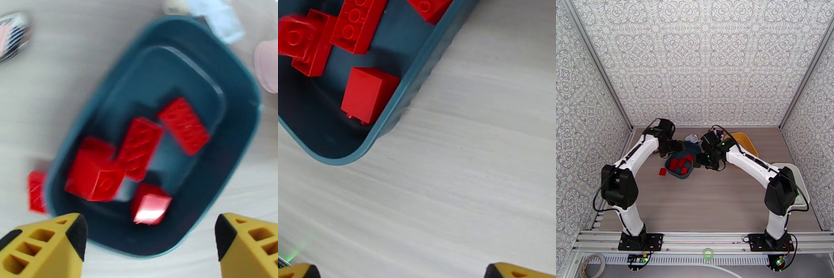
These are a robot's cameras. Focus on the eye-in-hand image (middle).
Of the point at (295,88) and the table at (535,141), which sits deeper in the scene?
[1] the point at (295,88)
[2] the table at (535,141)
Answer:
[1] the point at (295,88)
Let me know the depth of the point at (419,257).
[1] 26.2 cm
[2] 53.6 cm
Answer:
[1] 26.2 cm
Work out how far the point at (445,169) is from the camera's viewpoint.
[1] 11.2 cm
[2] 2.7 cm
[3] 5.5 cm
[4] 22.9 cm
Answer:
[4] 22.9 cm
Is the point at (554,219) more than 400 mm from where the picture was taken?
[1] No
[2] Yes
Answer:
[1] No
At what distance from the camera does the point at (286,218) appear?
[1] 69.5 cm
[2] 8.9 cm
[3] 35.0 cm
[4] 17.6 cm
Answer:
[3] 35.0 cm
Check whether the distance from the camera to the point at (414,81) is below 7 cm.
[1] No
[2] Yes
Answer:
[1] No
